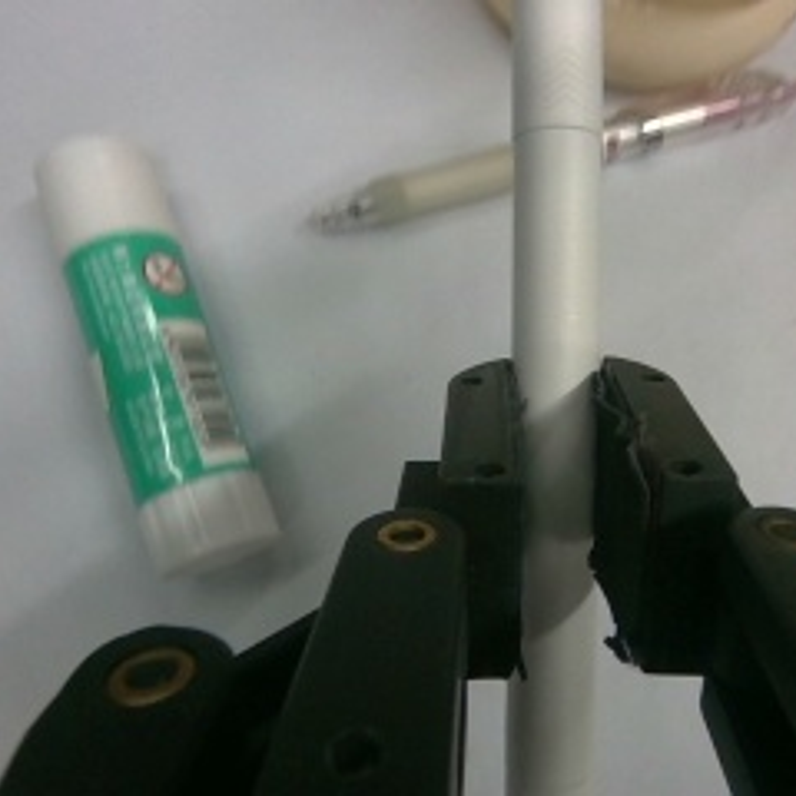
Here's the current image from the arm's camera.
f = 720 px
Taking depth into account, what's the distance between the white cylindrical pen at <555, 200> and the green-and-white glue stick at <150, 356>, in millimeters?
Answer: 97 mm.
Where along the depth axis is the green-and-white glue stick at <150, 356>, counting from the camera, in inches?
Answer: 6 in.
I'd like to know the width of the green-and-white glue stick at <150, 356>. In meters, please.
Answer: 0.02 m.
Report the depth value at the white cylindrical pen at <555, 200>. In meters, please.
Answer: 0.08 m.
